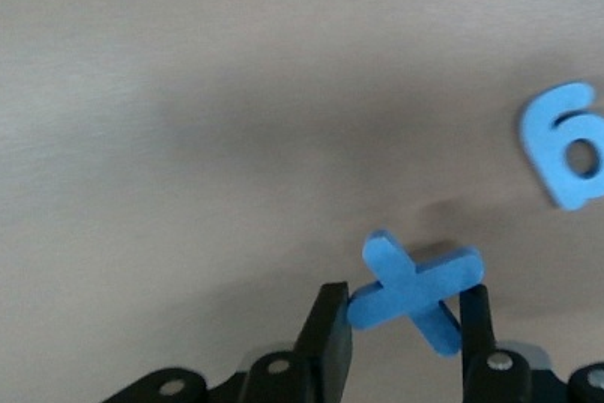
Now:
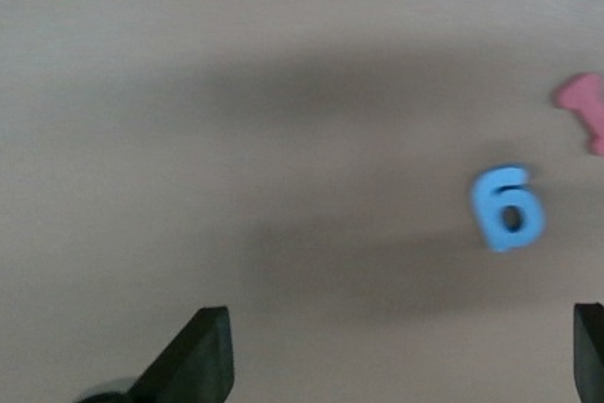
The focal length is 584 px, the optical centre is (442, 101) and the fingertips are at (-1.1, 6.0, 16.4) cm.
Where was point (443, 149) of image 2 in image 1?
[468, 77]
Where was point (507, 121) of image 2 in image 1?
[553, 21]
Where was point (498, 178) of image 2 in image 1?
[552, 103]
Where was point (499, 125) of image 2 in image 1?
[543, 30]
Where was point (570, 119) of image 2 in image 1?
out of view
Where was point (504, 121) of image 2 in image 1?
[549, 22]
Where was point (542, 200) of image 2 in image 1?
out of view
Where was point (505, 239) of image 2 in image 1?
[578, 190]
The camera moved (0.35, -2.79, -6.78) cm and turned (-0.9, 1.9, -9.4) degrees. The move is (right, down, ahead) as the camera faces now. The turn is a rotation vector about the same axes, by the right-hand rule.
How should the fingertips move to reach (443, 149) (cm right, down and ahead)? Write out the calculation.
Same point in image 1: (468, 77)
Lens distortion: small
Corrected for the turn = (468, 77) rotated by (0.9, -1.9, 9.4) degrees = (453, 71)
Shift in y = 71 - 149 = -78 px
Pixels from centre = 71 - 101 = -30 px
Depth = (focal length * move down - pixels from centre * move ahead) / shift = (584 * (-2.79) - (-30) * (-6.78)) / (-78) = (-1629.36 - 203.4) / (-78) = -1832.76 / (-78) = 23.5 cm
Right of the camera = (x - centre x) * depth / focal length = (443 - 442) * 23.5 / 584 = 0.0 cm
Down from the camera = (y - centre y) * depth / focal length = (149 - 101) * 23.5 / 584 = 1.9 cm
Offset = (right, down, depth) - fingertips = (0.0, 1.9, 23.5) - (-1.1, 6.0, 16.4) = (1.1, -4.1, 7.1) cm
If I closed now, would that point be between the fingertips? no
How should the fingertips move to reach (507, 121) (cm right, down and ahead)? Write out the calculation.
Same point in image 1: (553, 21)
Lens distortion: small
Corrected for the turn = (553, 21) rotated by (0.9, -1.9, 9.4) degrees = (546, 30)
Shift in y = 30 - 121 = -91 px
Pixels from centre = 30 - 101 = -71 px
Depth = (focal length * move down - pixels from centre * move ahead) / shift = (584 * (-2.79) - (-71) * (-6.78)) / (-91) = (-1629.36 - 481.38) / (-91) = -2110.74 / (-91) = 23.2 cm
Right of the camera = (x - centre x) * depth / focal length = (507 - 442) * 23.2 / 584 = 2.6 cm
Down from the camera = (y - centre y) * depth / focal length = (121 - 101) * 23.2 / 584 = 0.8 cm
Offset = (right, down, depth) - fingertips = (2.6, 0.8, 23.2) - (-1.1, 6.0, 16.4) = (3.7, -5.2, 6.8) cm
If I closed now, would that point be between the fingertips? no
